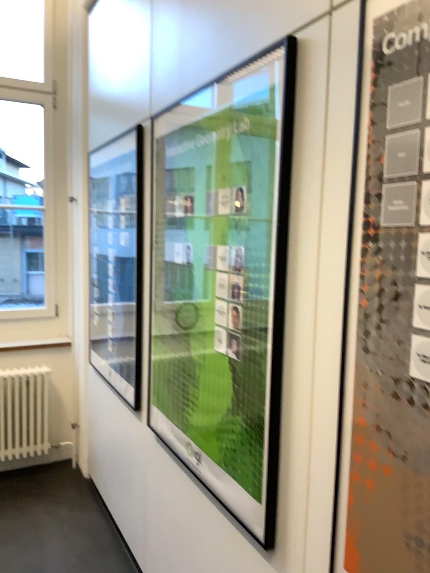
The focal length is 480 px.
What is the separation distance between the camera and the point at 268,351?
1229 millimetres

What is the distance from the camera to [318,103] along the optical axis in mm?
1085

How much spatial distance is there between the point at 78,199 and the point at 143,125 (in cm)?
91

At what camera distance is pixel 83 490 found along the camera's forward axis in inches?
120

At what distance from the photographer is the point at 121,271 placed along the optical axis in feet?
7.74

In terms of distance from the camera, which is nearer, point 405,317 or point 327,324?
point 405,317

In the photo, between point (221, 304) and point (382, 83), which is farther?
point (221, 304)

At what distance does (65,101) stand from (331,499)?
3120mm

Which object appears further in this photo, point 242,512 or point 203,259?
point 203,259

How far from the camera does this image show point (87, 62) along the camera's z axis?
296cm

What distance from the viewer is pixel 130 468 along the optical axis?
7.67 feet

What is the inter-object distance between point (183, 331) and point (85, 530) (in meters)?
1.63

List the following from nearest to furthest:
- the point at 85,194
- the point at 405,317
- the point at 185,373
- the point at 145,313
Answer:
the point at 405,317 < the point at 185,373 < the point at 145,313 < the point at 85,194

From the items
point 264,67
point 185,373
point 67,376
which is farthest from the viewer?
point 67,376

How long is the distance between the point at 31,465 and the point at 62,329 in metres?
0.97

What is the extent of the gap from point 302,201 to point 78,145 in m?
2.07

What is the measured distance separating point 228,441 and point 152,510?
2.95 ft

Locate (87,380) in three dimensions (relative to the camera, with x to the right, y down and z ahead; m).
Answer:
(-0.81, 0.64, 3.05)

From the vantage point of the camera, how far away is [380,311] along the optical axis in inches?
35.7

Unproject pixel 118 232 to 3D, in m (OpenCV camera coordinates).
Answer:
(-0.47, -0.23, 2.38)

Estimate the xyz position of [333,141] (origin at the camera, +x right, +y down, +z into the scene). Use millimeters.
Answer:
(258, -301, 1037)

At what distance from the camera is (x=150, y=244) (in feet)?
6.26

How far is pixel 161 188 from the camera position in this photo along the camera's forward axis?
185 cm
